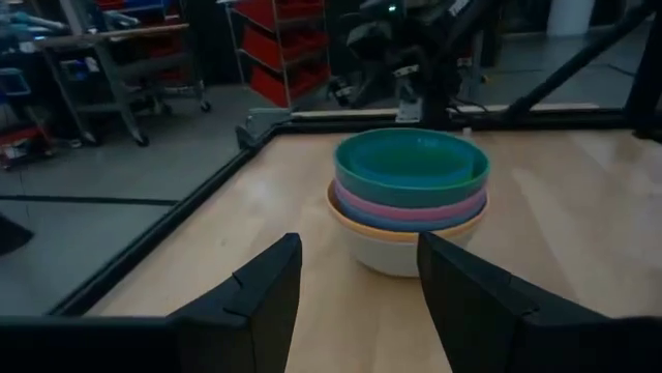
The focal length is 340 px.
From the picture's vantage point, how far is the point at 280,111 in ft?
10.66

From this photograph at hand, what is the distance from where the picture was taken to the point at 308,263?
0.39 metres

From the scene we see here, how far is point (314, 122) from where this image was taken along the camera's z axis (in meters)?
0.80

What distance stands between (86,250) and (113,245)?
0.14 meters

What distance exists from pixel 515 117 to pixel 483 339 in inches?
28.77

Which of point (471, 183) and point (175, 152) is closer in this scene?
point (471, 183)

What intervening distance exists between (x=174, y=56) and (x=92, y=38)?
0.80m

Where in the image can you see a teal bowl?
[411,164]

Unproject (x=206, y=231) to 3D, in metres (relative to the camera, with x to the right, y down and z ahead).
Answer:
(-0.178, 0.058, 0.468)

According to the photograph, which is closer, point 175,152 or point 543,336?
point 543,336

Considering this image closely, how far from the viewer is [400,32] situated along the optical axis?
22.88 inches

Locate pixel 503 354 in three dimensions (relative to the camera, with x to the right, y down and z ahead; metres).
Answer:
(0.032, 0.031, 0.063)

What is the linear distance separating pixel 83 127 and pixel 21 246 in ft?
5.88

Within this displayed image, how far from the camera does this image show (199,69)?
409.3 cm

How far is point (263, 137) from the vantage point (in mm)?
750

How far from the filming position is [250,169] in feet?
2.10

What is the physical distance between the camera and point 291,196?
0.53 meters
